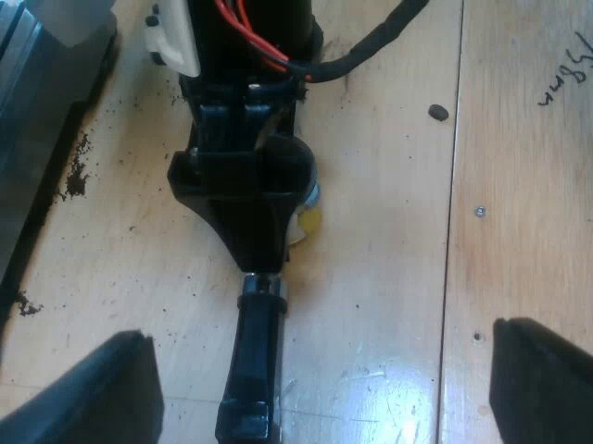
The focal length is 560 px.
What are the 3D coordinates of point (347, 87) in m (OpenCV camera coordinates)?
(0.028, -0.097, 0.365)

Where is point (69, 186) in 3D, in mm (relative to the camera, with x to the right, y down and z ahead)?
(-148, -31, 356)

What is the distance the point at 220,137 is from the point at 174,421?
0.155 meters

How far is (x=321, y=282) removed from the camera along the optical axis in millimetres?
308

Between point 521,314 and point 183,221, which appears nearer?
point 521,314

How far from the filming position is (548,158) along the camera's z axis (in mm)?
323

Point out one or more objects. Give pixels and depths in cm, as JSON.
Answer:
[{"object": "wooden table", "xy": [389, 277], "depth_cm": 30.4}, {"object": "espresso machine", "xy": [28, 139], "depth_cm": 31.8}, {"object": "small screw", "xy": [479, 211], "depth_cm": 31.4}, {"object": "holder", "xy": [262, 294], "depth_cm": 28.0}]

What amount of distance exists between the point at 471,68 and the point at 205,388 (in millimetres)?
252

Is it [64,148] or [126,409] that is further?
[64,148]

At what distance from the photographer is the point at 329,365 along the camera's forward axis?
0.943 ft

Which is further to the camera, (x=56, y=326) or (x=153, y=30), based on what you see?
(x=56, y=326)

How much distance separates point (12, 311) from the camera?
1.055 ft

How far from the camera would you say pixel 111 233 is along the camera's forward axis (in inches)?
13.27

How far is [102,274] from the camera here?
0.326m

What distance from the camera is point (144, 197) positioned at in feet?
1.135

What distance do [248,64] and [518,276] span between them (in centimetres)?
17.7

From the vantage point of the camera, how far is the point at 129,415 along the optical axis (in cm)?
10.4

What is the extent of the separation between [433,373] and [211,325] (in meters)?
0.118
